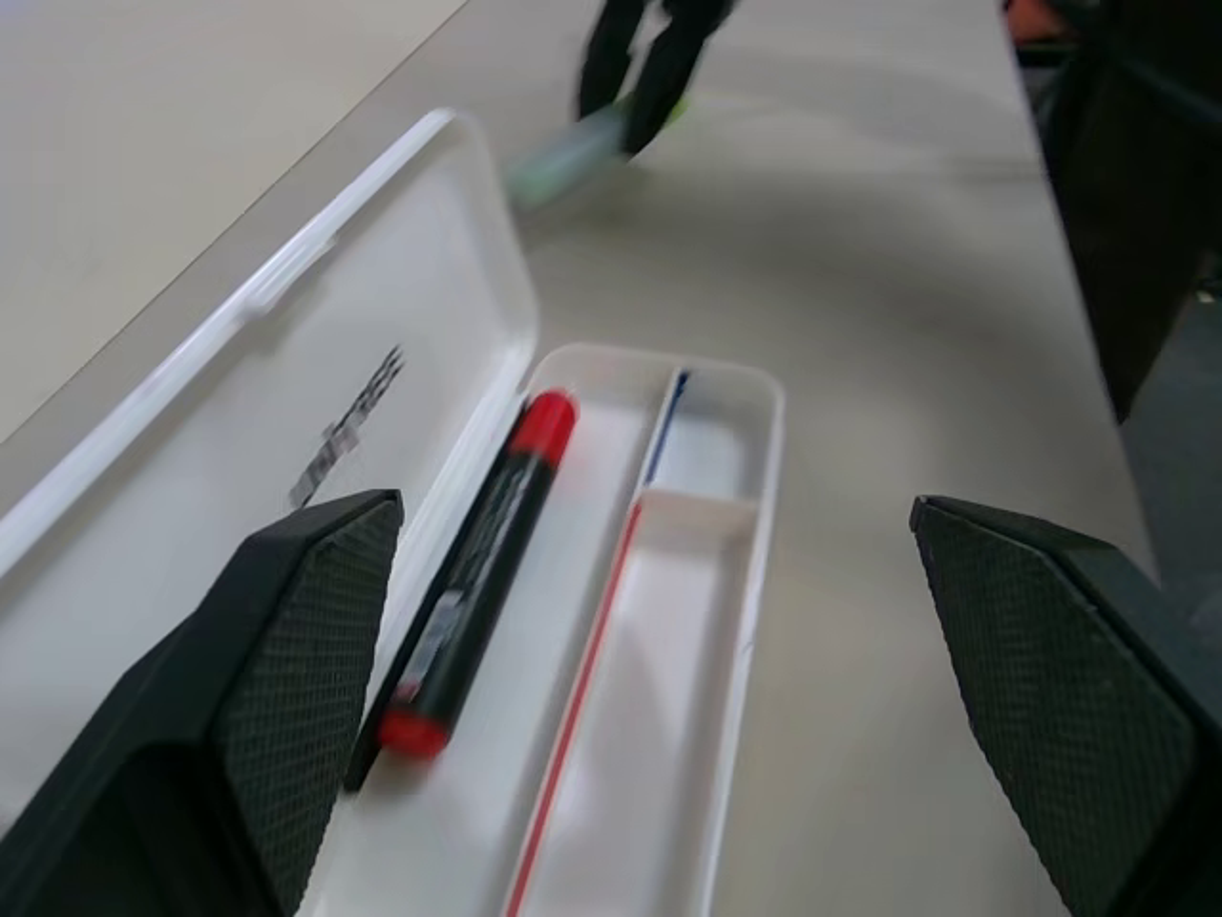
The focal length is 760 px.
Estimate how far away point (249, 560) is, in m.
0.073
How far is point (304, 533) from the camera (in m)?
0.078
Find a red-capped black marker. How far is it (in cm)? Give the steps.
Position in the image: (468, 591)
Opposite edges: (447, 559), (509, 584)
Apparent span = √((509 − 447)² + (584 − 559)²) = 67 px
True span ≈ 1.8 cm
Depth = focal length × true span ÷ apparent span = 760 × 1.8 ÷ 67 = 20.4 cm
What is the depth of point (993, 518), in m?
0.086
